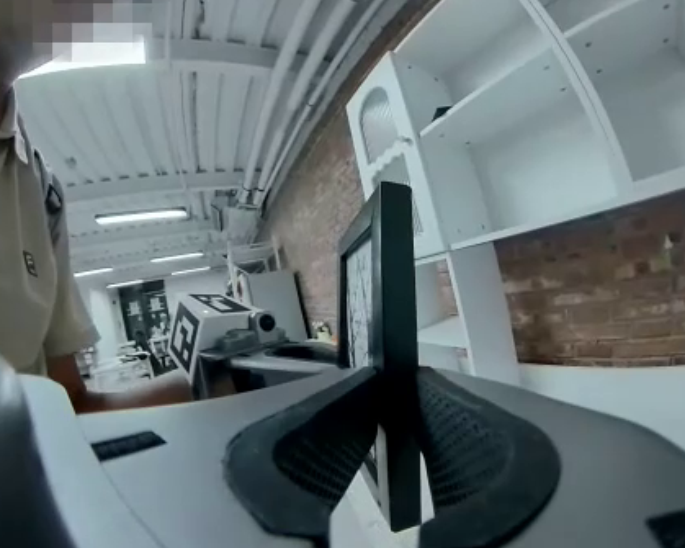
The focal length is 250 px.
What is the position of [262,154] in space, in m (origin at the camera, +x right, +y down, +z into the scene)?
(-0.901, -1.253, 2.486)

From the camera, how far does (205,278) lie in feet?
15.32

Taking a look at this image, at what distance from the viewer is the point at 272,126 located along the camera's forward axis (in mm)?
2069

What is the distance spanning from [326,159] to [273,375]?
6.690ft

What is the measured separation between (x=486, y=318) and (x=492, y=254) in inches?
8.41

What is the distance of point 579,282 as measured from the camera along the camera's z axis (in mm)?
536

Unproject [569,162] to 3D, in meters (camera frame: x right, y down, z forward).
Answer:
(0.599, -0.294, 0.443)

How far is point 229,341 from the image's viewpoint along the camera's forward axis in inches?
8.78

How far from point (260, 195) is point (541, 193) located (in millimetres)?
3426

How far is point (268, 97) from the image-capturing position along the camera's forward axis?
62.33 inches

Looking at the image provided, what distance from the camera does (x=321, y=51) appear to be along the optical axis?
1.22 m

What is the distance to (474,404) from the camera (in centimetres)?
7.1

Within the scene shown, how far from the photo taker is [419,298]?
2.979ft

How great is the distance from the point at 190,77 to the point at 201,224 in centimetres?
290.9

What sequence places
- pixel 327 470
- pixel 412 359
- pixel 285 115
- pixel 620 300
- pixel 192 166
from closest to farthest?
pixel 327 470, pixel 412 359, pixel 620 300, pixel 285 115, pixel 192 166

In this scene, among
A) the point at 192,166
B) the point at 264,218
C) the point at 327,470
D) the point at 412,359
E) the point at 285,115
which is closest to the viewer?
the point at 327,470

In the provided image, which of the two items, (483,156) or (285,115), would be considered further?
(285,115)

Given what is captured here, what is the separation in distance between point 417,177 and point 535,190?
14.31 inches

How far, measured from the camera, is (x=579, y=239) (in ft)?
1.69

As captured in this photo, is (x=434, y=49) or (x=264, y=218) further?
(x=264, y=218)

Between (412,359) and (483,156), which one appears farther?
(483,156)

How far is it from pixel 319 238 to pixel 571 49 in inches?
84.35

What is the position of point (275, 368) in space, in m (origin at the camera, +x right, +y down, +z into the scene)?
(-0.052, 0.071, 0.185)
